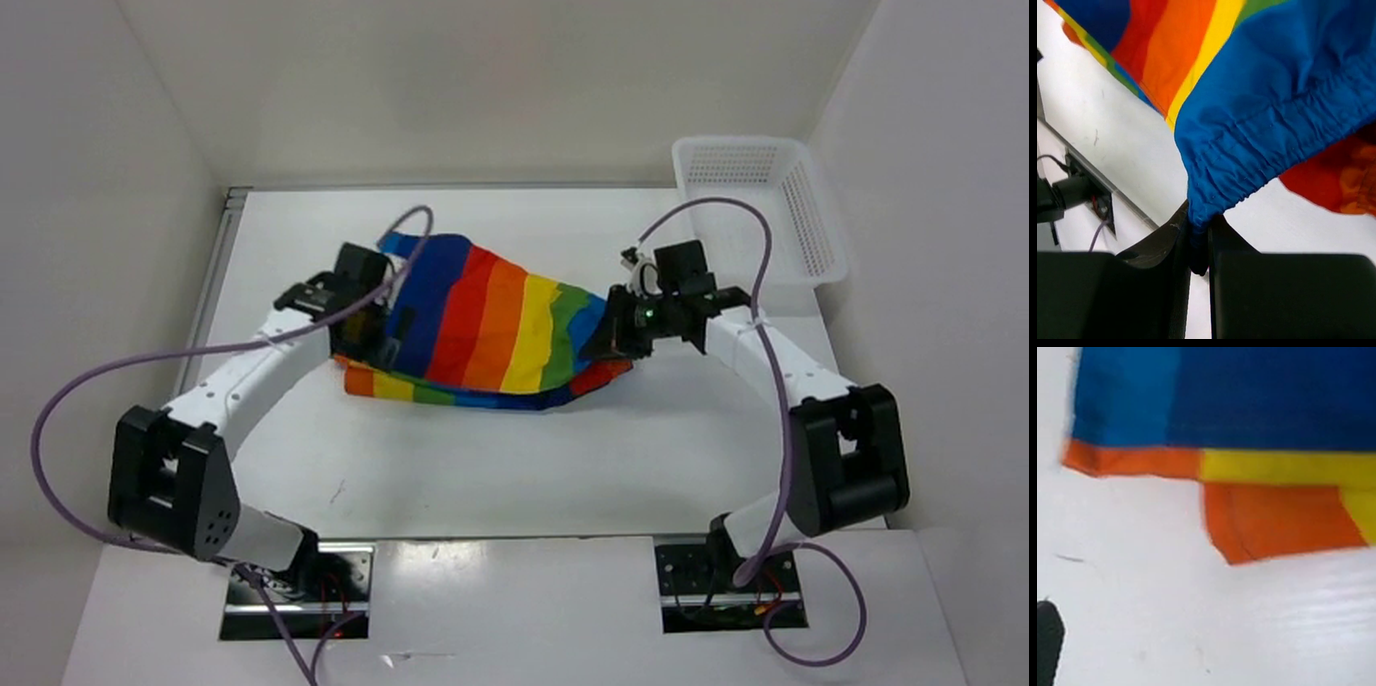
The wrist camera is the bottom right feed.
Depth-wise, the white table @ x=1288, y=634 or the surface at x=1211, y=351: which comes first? surface at x=1211, y=351
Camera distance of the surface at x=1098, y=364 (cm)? 25
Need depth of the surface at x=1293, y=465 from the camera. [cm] 21
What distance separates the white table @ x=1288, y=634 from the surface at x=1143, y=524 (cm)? 7
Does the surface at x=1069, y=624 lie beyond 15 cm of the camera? Yes
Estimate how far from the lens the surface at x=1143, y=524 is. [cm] 28
